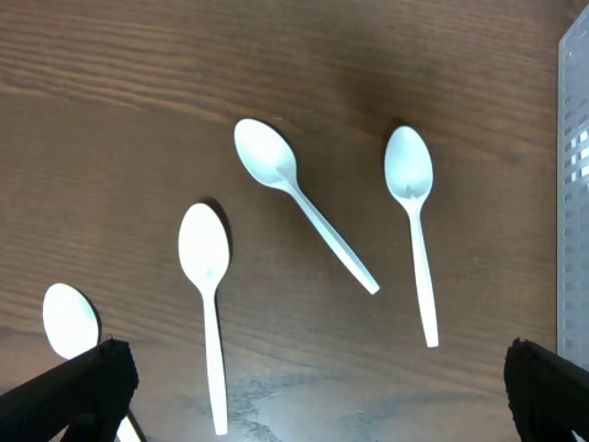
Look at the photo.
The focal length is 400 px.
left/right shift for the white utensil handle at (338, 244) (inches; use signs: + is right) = 0.7
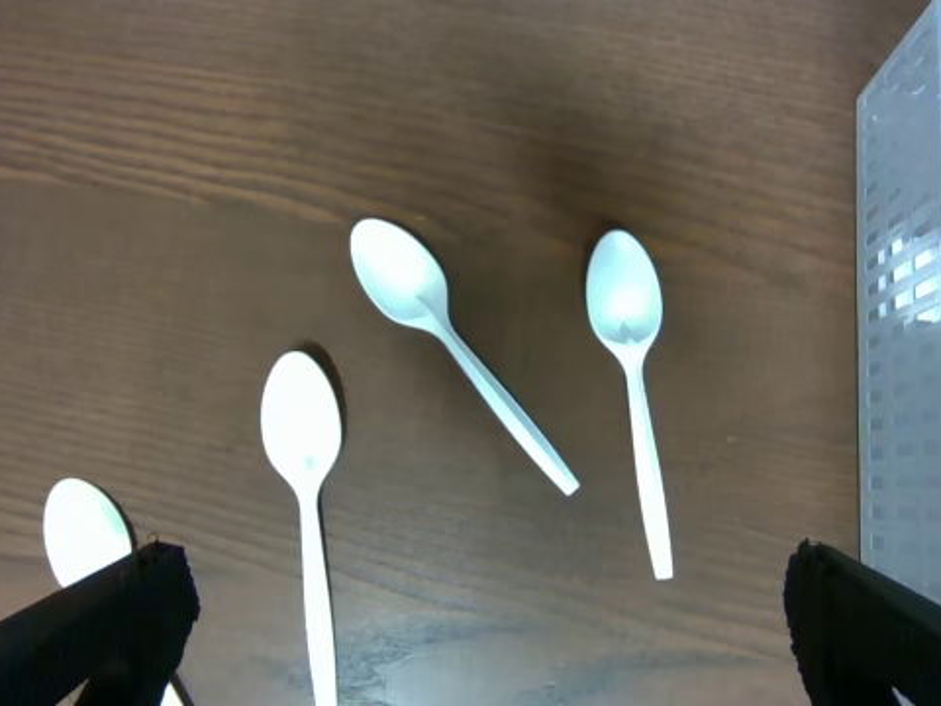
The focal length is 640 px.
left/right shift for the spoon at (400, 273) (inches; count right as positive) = -1.6
